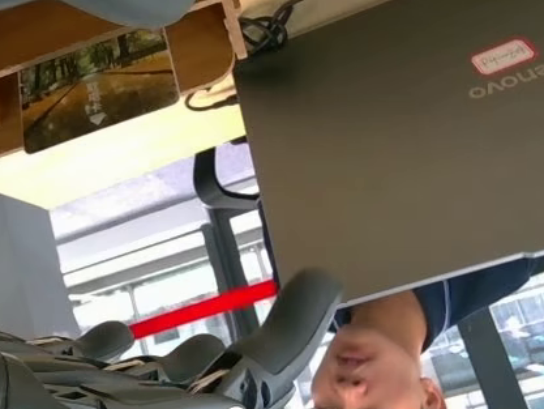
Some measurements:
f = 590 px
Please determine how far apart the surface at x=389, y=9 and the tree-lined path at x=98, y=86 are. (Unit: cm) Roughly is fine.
36 centimetres

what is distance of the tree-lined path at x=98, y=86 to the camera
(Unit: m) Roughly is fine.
0.19 metres

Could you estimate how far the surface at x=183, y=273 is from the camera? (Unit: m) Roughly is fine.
4.40 metres

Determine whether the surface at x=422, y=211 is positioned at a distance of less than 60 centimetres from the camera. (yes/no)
yes

